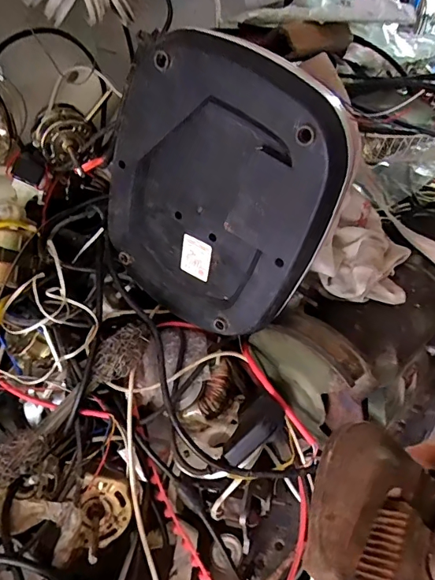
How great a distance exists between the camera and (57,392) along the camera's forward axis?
1.685 feet

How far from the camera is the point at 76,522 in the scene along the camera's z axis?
43.3cm

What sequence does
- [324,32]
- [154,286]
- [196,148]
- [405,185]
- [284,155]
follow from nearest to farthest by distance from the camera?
[284,155] < [196,148] < [154,286] < [324,32] < [405,185]

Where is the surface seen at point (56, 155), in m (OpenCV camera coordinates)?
(-0.226, -0.188, 0.622)

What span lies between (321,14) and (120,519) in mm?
677

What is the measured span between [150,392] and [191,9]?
2.340 feet

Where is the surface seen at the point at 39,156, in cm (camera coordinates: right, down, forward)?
(-24.8, -18.6, 61.9)

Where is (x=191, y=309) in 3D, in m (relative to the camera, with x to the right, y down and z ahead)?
(-0.030, 0.023, 0.526)

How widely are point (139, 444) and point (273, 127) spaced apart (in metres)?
0.35

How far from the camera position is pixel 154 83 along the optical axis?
16.62 inches

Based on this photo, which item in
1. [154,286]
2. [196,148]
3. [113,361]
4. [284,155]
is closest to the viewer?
[284,155]

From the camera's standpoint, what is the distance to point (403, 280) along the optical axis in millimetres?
571

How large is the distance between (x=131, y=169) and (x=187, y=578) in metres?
0.45

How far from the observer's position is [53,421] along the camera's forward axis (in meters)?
0.47

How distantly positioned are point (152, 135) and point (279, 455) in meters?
0.43

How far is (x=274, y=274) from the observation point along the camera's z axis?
44.1 centimetres

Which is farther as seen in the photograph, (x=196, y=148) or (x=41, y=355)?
(x=41, y=355)

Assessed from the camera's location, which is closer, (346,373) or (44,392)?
(346,373)

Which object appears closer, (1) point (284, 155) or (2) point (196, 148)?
(1) point (284, 155)

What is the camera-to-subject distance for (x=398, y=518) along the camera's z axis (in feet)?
0.68

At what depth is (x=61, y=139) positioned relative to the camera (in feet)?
2.04

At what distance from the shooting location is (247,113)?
1.260 feet

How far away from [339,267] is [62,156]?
410mm
